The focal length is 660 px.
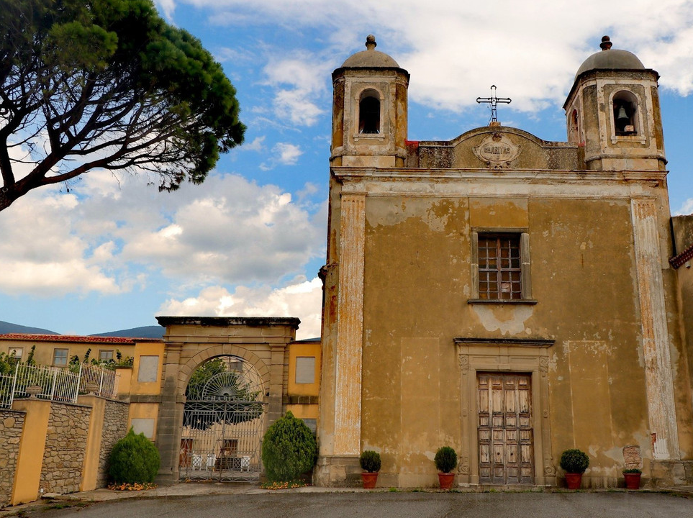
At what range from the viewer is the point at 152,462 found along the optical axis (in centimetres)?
1501

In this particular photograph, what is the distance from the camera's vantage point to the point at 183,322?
1638cm

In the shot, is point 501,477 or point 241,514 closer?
point 241,514

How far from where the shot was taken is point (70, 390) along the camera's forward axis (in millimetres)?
13729

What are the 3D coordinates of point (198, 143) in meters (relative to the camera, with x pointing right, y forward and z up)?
(-3.47, 15.59, 2.70)

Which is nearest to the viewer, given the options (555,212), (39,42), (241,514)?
(241,514)

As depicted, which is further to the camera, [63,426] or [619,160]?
[619,160]

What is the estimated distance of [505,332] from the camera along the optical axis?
14.9 m

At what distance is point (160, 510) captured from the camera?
11129 mm

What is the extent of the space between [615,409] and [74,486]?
11.5 meters

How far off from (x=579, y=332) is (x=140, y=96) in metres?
11.0

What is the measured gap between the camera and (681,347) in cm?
1468

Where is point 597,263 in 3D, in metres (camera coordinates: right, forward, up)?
(5.87, 15.32, -0.11)

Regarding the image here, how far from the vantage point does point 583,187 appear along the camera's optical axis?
15831 mm

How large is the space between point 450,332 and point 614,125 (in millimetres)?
6780

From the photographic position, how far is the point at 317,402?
611 inches

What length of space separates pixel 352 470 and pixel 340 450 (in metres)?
0.48

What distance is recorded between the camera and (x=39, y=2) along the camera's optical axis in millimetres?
12227

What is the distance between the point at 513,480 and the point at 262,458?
5.49 metres

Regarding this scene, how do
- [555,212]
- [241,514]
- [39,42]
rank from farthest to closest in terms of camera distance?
[555,212] → [39,42] → [241,514]

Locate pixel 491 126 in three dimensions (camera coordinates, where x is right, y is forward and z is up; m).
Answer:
(3.63, 16.46, 3.32)

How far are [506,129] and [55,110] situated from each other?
404 inches

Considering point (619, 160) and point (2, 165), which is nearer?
point (2, 165)
